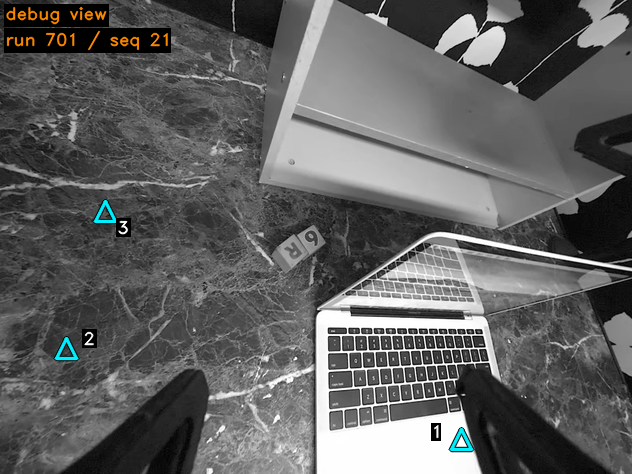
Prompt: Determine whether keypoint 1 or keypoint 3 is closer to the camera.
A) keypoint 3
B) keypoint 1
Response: A

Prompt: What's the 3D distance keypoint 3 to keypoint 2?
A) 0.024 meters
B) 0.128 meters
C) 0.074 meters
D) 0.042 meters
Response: B

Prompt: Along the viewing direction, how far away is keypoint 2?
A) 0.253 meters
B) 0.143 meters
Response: A

